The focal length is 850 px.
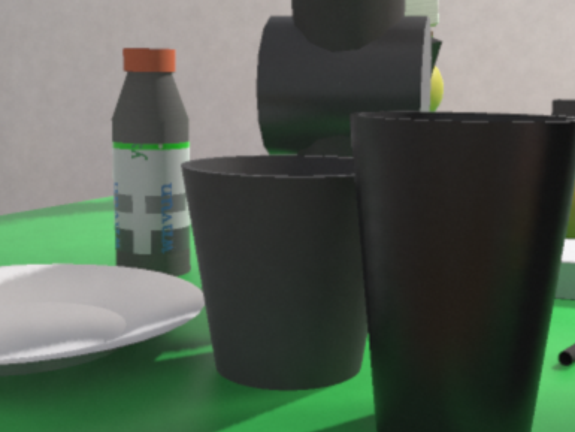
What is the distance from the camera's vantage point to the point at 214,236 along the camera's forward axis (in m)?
0.313

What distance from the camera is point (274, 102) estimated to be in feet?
1.454

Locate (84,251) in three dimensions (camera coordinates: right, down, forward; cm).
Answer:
(-13.6, 2.4, 57.4)

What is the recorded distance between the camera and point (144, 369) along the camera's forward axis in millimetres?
343

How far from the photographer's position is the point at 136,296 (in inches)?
16.50

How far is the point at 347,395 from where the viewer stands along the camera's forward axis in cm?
31.5

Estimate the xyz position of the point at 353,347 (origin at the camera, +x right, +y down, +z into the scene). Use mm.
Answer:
(26, 51, 327)

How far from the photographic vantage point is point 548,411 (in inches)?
11.79

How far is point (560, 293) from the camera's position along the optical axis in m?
0.454

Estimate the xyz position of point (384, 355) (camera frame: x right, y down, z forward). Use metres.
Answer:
(0.031, 0.044, 0.265)

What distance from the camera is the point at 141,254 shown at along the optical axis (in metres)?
0.495

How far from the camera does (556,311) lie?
43.1 centimetres
